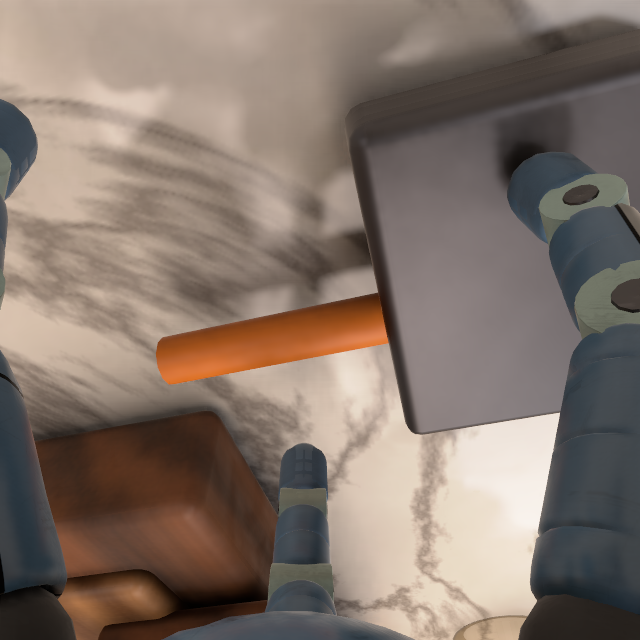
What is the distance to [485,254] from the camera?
14.0 centimetres

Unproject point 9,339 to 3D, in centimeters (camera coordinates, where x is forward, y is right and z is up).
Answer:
(19.8, -13.1, -0.8)

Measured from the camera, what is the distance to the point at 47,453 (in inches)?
8.80

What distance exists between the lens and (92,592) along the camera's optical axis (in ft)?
0.685

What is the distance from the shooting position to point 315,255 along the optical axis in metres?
0.174

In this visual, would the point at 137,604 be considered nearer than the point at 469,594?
Yes

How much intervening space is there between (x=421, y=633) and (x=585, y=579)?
45.1 cm

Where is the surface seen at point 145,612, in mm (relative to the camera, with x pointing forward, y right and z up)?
(217, -81, -136)

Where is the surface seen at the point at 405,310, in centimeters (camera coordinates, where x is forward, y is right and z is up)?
(15.3, 2.8, 0.3)

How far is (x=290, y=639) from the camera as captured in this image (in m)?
0.029

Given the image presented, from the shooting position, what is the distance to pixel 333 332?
15.4 centimetres

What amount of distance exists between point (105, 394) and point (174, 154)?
0.124 meters

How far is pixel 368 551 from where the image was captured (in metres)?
0.319

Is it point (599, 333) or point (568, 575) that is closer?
point (568, 575)

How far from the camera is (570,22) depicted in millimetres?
129

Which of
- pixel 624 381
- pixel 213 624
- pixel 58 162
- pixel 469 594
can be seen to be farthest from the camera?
pixel 469 594

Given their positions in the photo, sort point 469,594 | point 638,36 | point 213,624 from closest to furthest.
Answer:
1. point 213,624
2. point 638,36
3. point 469,594

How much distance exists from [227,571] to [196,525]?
0.135 feet

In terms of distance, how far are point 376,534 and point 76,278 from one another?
239mm

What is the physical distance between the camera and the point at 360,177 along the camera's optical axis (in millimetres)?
127

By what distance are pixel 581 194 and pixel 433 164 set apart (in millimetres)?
39

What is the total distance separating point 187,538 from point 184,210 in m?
0.133

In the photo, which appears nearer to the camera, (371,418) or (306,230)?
(306,230)
